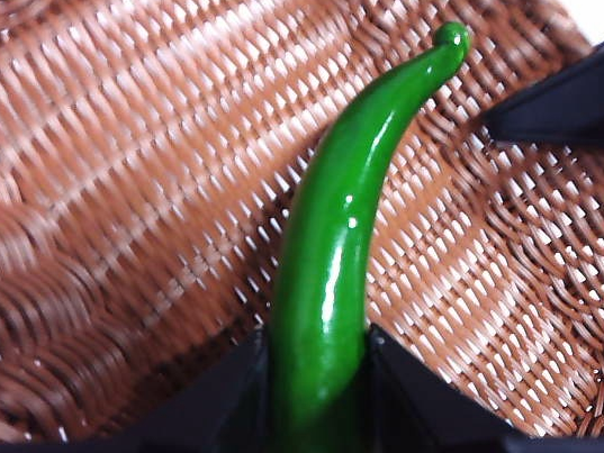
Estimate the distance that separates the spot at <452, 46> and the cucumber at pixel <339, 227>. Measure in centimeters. 9.2 cm.
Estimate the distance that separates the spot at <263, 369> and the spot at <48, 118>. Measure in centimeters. 11.1 cm.
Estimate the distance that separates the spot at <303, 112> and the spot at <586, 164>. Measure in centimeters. 10.8 cm.
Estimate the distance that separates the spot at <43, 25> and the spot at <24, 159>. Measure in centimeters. 4.4 cm.
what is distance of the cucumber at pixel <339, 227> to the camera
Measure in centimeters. 12.9 cm.
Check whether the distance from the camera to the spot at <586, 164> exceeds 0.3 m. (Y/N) N.
